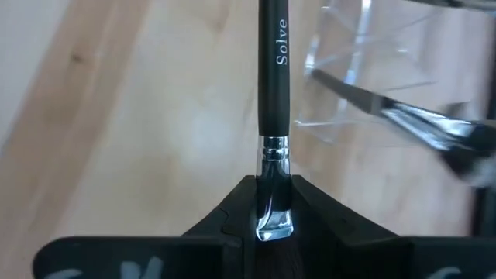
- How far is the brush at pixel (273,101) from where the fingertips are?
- Around 36 millimeters
